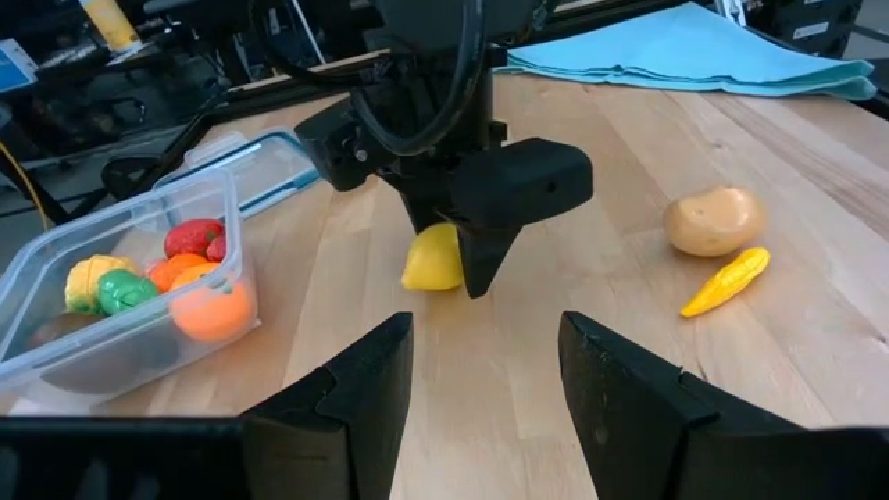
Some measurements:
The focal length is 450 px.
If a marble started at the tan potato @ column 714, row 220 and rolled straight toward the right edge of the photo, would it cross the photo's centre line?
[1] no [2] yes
[1]
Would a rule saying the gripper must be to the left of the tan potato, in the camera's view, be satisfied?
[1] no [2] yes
[2]
